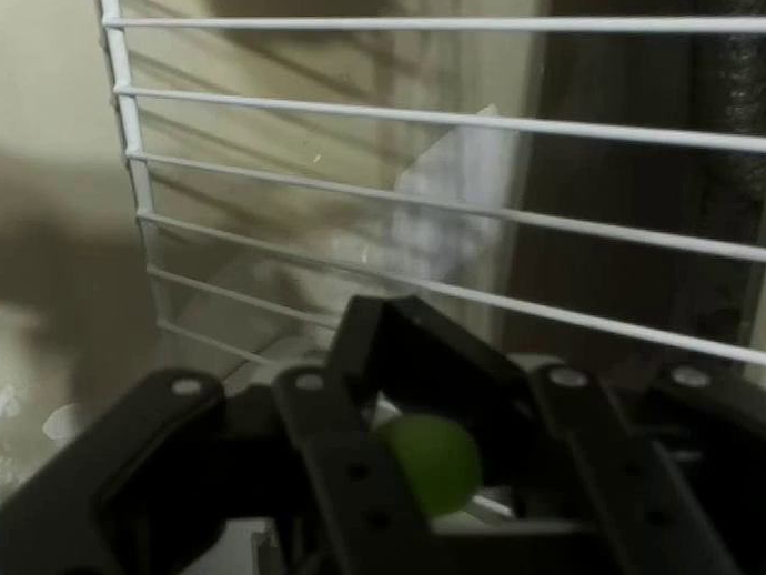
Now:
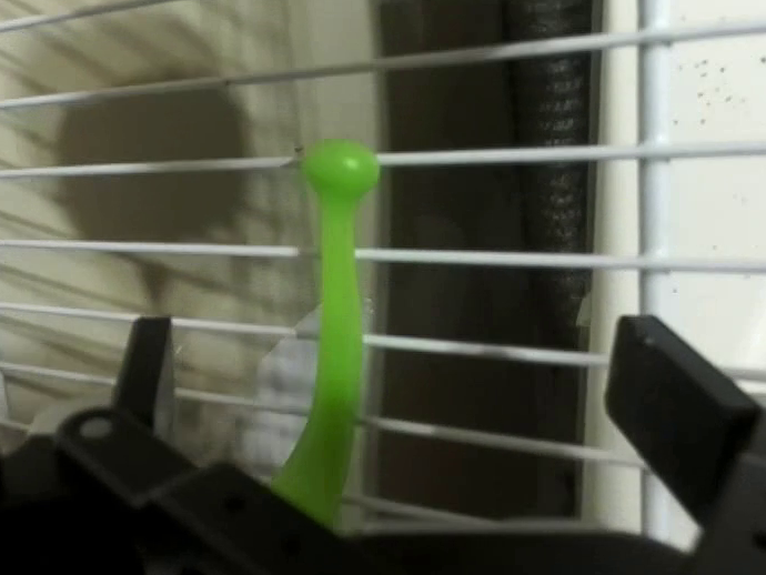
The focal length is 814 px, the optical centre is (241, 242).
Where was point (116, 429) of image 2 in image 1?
on the gripper
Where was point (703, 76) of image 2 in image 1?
out of view
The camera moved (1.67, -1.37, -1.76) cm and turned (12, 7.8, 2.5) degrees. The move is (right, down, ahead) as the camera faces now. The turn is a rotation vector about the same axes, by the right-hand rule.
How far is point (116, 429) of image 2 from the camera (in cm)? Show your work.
Same point in image 1: it moves with the camera, so can't triangulate
Depth: about 11.5 cm
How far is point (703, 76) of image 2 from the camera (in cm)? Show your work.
Same point in image 1: out of view, so can't triangulate
Depth: about 36.9 cm
